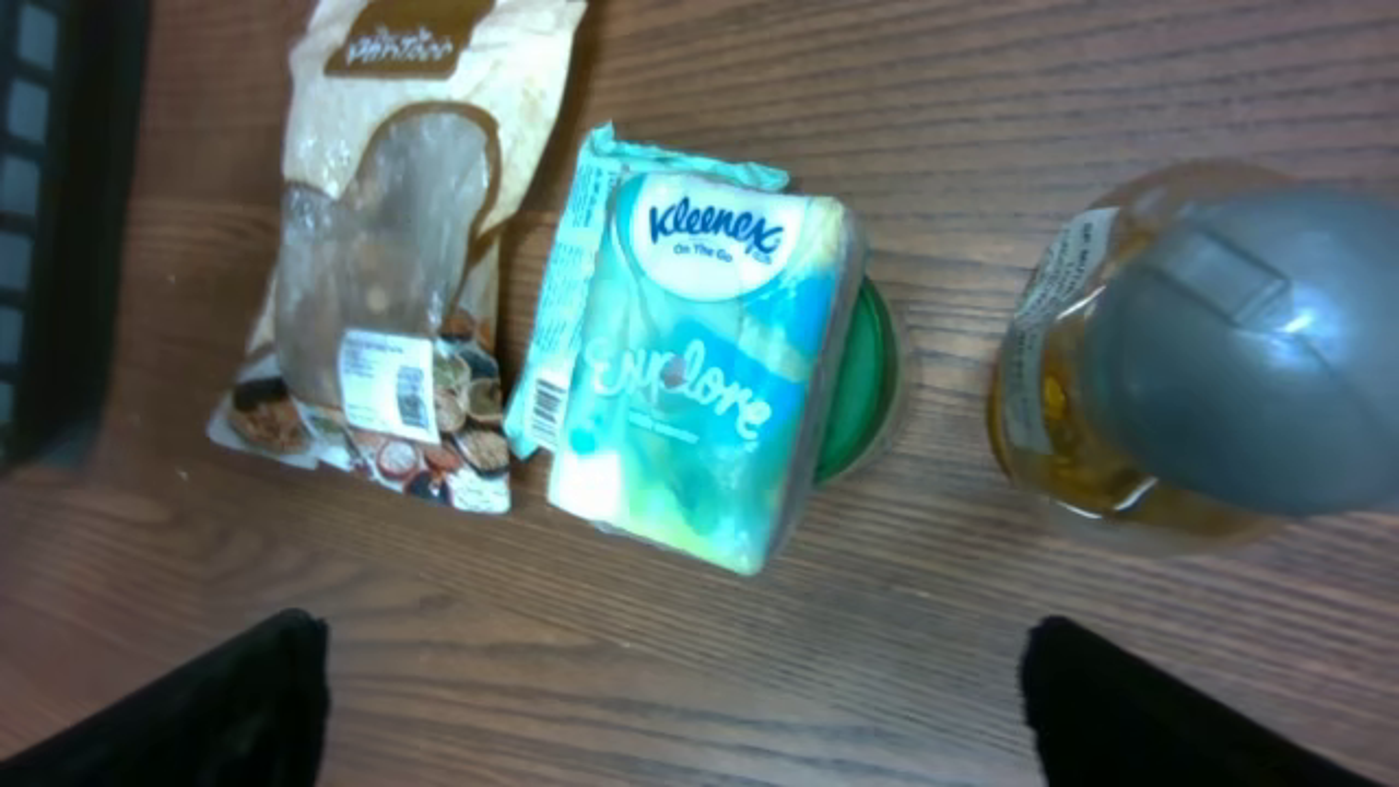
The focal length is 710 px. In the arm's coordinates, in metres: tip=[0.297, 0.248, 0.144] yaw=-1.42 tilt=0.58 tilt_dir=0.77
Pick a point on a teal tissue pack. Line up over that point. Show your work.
Teal tissue pack: pixel (731, 261)
Spot straight below the gripper: (858, 511)
Gap right in the image ~ -0.009 m
Gap up in the image ~ 0.061 m
Image right, in the arm's axes = (cos(yaw), sin(yaw)) = (cos(-1.42), sin(-1.42)) = (0.150, -0.989)
Image up, in the arm's axes = (-sin(yaw), cos(yaw)) = (0.989, 0.150)
Move = gap right * image right + gap up * image up = -0.009 * (0.150, -0.989) + 0.061 * (0.989, 0.150) = (0.059, 0.018) m
Goal = tip + move = (0.297, 0.248) + (0.059, 0.018) = (0.356, 0.266) m
Distance to move = sqrt(0.059**2 + 0.018**2) = 0.062 m
Lined up before the move (within 0.02 m)? 0.062 >= 0.02, so no
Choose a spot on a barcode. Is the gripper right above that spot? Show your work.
Barcode: pixel (409, 374)
Spot straight below the gripper: (858, 511)
Gap right in the image ~ -0.159 m
Gap up in the image ~ 0.045 m
Image right, in the arm's axes = (cos(yaw), sin(yaw)) = (cos(-1.42), sin(-1.42)) = (0.150, -0.989)
Image up, in the arm's axes = (-sin(yaw), cos(yaw)) = (0.989, 0.150)
Move = gap right * image right + gap up * image up = -0.159 * (0.150, -0.989) + 0.045 * (0.989, 0.150) = (0.021, 0.164) m
Goal = tip + move = (0.297, 0.248) + (0.021, 0.164) = (0.318, 0.412) m
Distance to move = sqrt(0.021**2 + 0.164**2) = 0.165 m
Lined up (within 0.02 m)? 0.165 >= 0.02, so no
